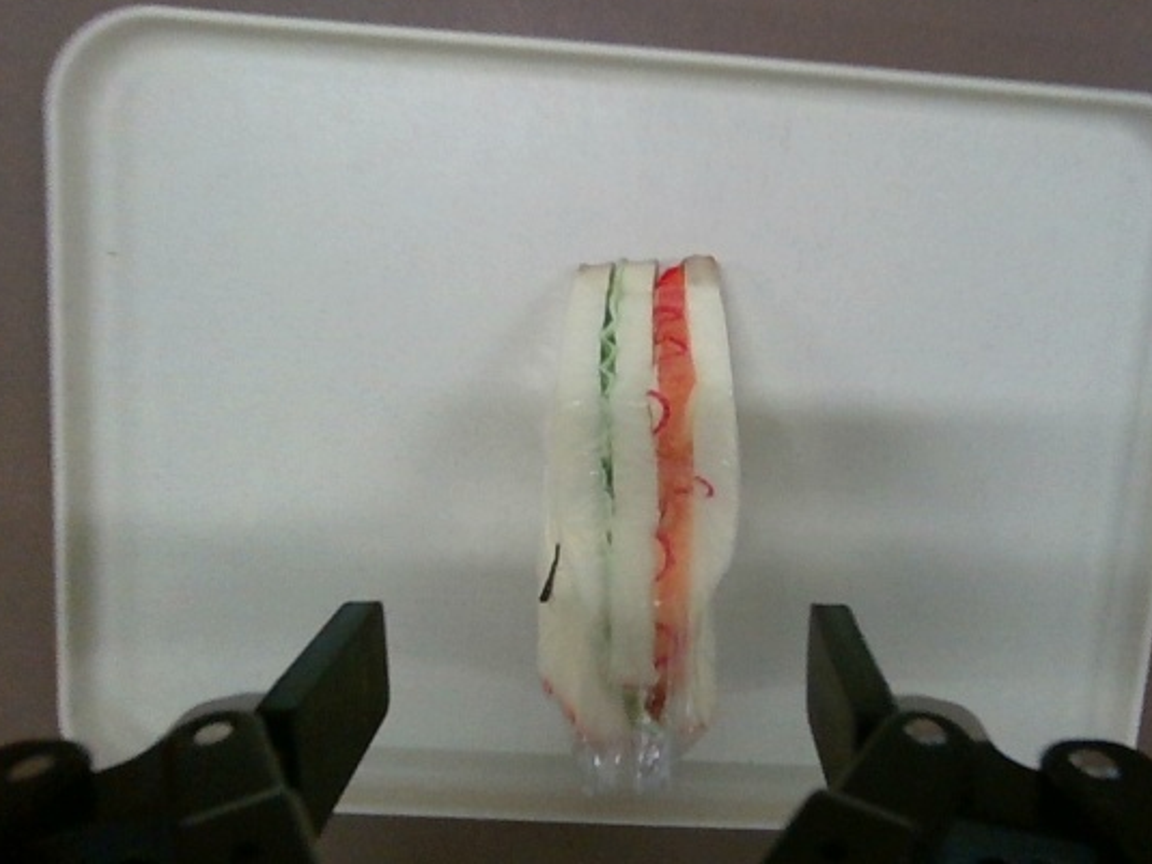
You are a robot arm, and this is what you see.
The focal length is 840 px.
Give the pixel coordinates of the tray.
(250, 259)
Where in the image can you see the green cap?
I don't see a green cap.
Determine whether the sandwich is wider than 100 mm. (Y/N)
N
